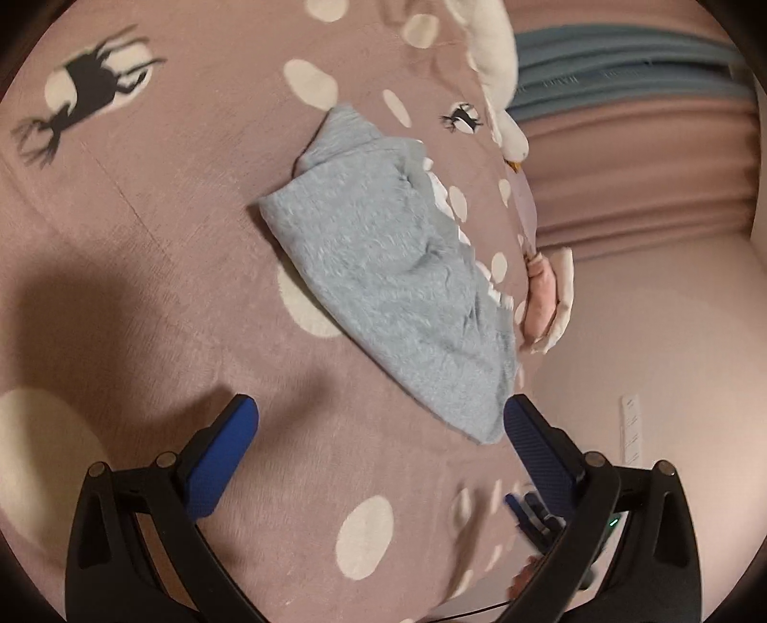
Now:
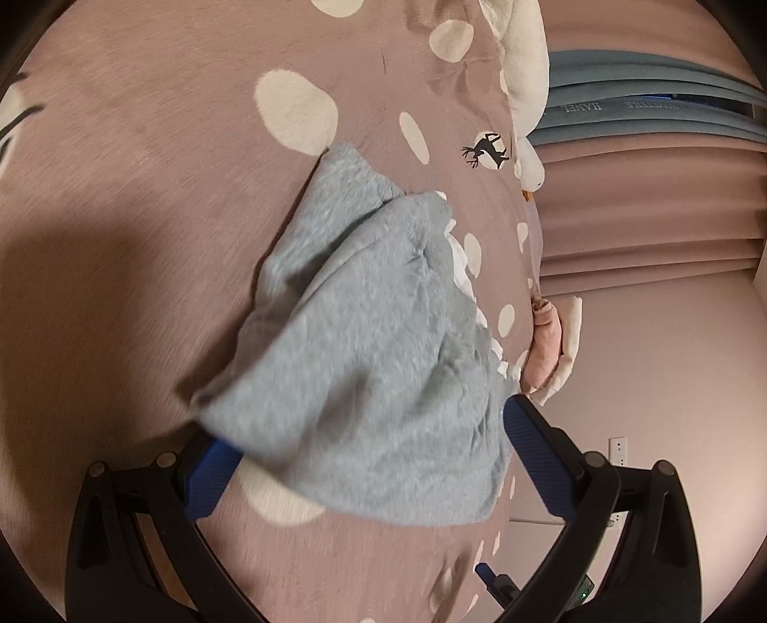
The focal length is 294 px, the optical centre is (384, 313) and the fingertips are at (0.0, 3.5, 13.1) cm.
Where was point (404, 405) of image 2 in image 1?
[398, 268]
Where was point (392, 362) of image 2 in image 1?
[387, 236]
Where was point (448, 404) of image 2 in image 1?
[436, 278]
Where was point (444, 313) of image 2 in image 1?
[427, 219]
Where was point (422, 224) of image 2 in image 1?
[402, 153]
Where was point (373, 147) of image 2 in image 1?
[364, 110]
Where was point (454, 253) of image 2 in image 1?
[434, 185]
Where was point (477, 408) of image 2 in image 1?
[464, 294]
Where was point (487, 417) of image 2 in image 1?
[477, 313]
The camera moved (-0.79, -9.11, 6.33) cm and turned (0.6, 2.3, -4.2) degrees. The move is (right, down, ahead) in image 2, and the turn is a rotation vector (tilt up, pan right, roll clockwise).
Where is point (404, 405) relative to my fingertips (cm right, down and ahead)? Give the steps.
In image 1: (398, 268)
Lens distortion: small
Corrected for the turn = (398, 268) rotated by (-0.6, -2.3, 4.2) degrees = (389, 272)
Parallax in y = 272 - 405 = -133 px
Pixels from centre = 272 - 313 = -41 px
Depth = (focal length * move down - pixels from centre * move ahead) / parallax = (294 * (-9.11) - (-41) * 6.33) / (-133) = (-2678.34 - (-259.53)) / (-133) = -2418.81 / (-133) = 18.2 cm
Right of the camera ≈ 1.3 cm
Down from the camera ≈ 6.0 cm
From the fingertips = (right, down, depth) - fingertips = (1.3, 6.0, 18.2) - (0.0, 3.5, 13.1) = (1.3, 2.5, 5.1) cm
Between the fingers? no
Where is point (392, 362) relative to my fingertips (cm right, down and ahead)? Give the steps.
In image 1: (387, 236)
Lens distortion: small
Corrected for the turn = (387, 236) rotated by (-0.6, -2.3, 4.2) degrees = (381, 239)
Parallax in y = 239 - 362 = -123 px
Pixels from centre = 239 - 313 = -74 px
Depth = (focal length * move down - pixels from centre * move ahead) / parallax = (294 * (-9.11) - (-74) * 6.33) / (-123) = (-2678.34 - (-468.42)) / (-123) = -2209.92 / (-123) = 18.0 cm
Right of the camera = (x - centre x) * depth / focal length = (392 - 384) * 18.0 / 294 = 0.5 cm
Down from the camera = (y - centre y) * depth / focal length = (362 - 313) * 18.0 / 294 = 3.0 cm
From the fingertips = (right, down, depth) - fingertips = (0.5, 3.0, 18.0) - (0.0, 3.5, 13.1) = (0.5, -0.5, 4.9) cm
Between the fingers? no
